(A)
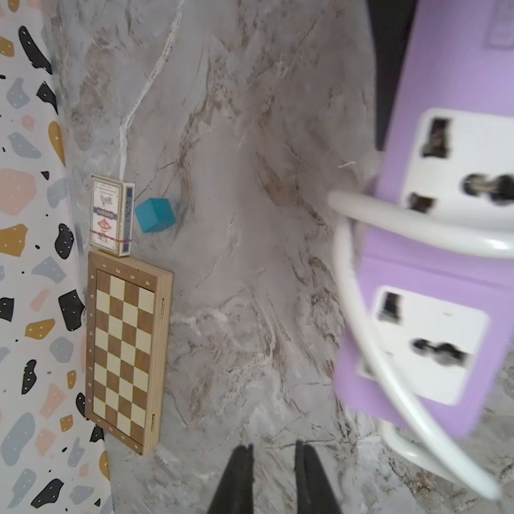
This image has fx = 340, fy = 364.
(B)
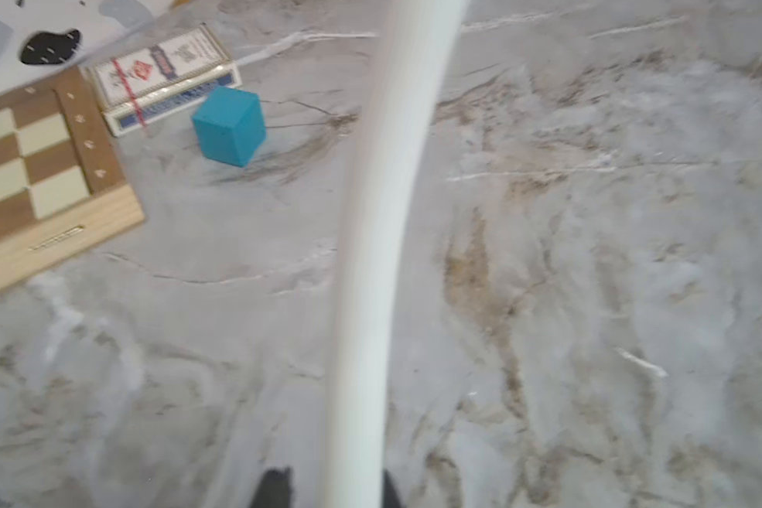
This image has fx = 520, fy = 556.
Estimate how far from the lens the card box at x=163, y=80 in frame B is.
It's 13.0 inches away.

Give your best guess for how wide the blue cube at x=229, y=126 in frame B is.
I'd estimate 1.7 inches.

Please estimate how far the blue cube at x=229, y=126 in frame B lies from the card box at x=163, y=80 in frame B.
My estimate is 3.1 inches.

